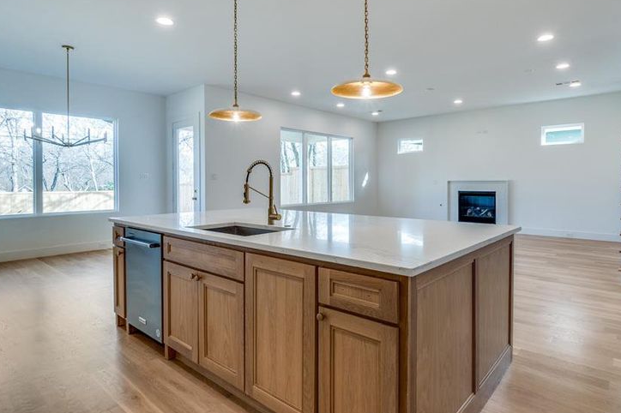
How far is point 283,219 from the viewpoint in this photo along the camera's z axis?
2.77 m

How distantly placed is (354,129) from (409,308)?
26.3 ft

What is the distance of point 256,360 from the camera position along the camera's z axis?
1.82 metres

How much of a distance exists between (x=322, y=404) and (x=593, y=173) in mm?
7462

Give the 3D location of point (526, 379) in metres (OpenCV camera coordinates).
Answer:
(1.33, 1.06, 2.16)

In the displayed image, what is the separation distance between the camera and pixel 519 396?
1993mm

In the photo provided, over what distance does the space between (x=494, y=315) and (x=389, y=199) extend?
7651 millimetres

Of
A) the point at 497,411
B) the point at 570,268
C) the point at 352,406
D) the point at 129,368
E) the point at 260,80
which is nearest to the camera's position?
the point at 352,406

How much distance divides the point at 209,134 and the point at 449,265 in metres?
5.12

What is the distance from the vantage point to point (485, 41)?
387 cm

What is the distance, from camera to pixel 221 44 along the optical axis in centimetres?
407

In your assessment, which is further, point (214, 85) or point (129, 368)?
point (214, 85)

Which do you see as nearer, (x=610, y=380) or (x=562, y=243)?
(x=610, y=380)

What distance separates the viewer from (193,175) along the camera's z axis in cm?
621

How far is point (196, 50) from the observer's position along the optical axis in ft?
13.9

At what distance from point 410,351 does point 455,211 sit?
303 inches

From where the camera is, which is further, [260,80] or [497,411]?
[260,80]

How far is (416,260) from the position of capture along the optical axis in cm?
131

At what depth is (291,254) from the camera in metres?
1.60

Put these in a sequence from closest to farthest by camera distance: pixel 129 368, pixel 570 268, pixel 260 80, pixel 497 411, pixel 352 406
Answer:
pixel 352 406 < pixel 497 411 < pixel 129 368 < pixel 570 268 < pixel 260 80

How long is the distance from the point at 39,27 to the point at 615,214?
9.09 meters

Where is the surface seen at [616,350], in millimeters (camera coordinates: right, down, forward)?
(2201, 1029, 2474)

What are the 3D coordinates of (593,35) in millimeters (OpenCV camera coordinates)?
(3155, -1902, 3663)
